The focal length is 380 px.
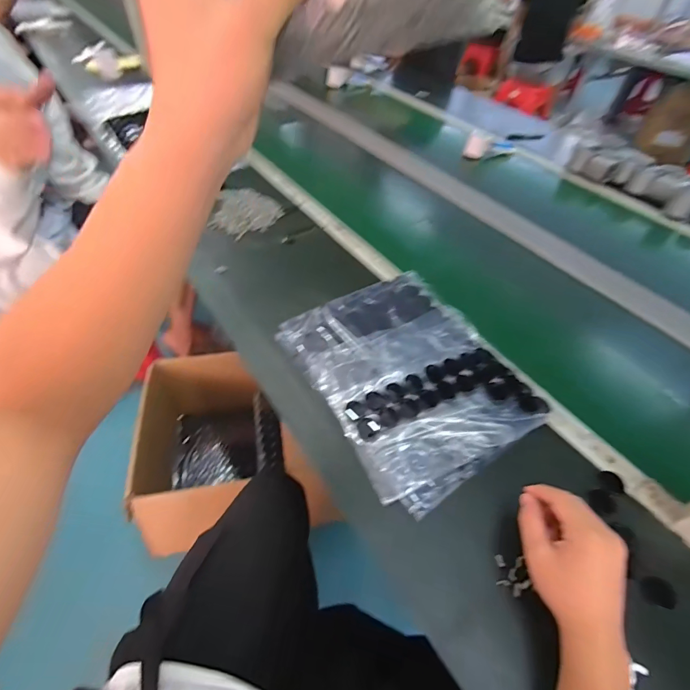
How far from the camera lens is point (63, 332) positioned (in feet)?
0.810

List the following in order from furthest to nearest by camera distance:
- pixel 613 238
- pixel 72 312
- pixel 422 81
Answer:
pixel 422 81 → pixel 613 238 → pixel 72 312

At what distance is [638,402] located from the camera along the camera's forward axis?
83.0 cm

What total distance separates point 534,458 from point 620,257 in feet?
2.852

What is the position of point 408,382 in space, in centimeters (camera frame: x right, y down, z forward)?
(9.0, 5.4, 54.2)

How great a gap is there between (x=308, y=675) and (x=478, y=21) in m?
0.857

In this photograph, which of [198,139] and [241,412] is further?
[241,412]

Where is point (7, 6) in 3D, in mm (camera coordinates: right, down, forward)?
(-1621, -1626, 1828)

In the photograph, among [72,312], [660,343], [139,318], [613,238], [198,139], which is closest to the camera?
[198,139]

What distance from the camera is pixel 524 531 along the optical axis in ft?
1.276

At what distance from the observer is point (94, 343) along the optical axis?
0.263 meters

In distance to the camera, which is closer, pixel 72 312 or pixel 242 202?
pixel 72 312

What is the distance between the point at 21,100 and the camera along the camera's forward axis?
16.56 inches

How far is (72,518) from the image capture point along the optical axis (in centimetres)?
96.6

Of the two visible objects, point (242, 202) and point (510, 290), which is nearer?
point (242, 202)

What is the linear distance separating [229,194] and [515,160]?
85.2cm

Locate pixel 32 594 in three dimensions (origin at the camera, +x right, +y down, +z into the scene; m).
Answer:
(-0.743, 0.593, 0.905)

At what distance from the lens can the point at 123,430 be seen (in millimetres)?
1060

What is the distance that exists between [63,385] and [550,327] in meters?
1.092

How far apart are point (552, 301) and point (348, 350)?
73.1 cm

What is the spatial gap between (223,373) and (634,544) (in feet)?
3.400

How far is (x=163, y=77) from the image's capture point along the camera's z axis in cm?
20.6

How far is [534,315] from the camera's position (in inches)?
42.83
